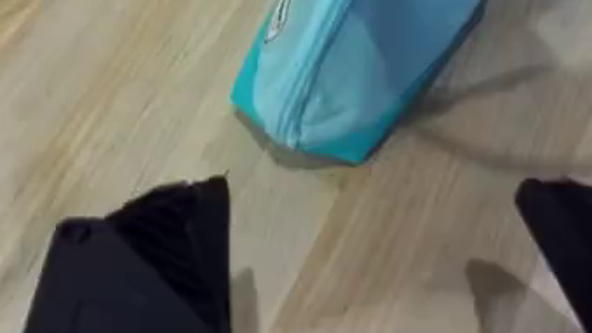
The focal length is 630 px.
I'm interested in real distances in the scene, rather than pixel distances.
Distance between pixel (x=366, y=135) and pixel (x=126, y=300) please
=> 7.7 in
distance camera pixel (x=230, y=84)
=> 13.7 in
how far between pixel (x=277, y=239) and pixel (x=230, y=84)
=> 3.7 in
